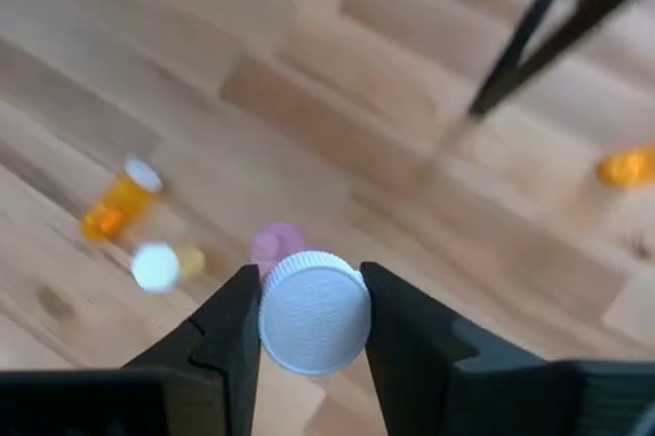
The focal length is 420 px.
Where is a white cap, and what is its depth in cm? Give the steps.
Position in the image: (314, 310)
Edge pixels: (315, 252), (315, 374)
Size in pixels = 374 - 252 = 122 px
True size ≈ 2.7 cm
Distance = focal length * true size / size in pixels = 420 * 2.7 / 122 = 9.3 cm
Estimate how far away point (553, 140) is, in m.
0.266
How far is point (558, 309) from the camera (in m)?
0.261
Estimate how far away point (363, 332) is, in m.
0.092
